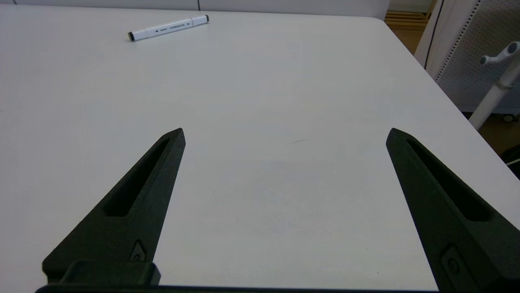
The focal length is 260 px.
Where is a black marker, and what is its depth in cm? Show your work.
Pixel: (167, 27)
Endpoints: (129, 37), (208, 18)
Size in the image = √((208 − 129)² + (37 − 18)²) = 81 px
True size ≈ 16.7 cm
Depth = focal length × true size / size in the image = 260 × 16.7 / 81 = 53.6 cm
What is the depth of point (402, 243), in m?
0.229
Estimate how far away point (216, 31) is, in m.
0.555
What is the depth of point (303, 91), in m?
0.399
